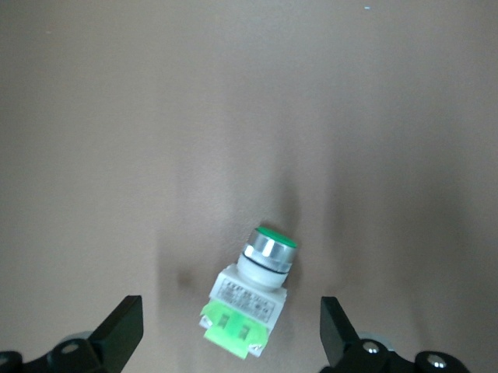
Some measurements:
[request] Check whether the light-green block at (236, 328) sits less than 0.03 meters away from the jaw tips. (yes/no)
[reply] yes
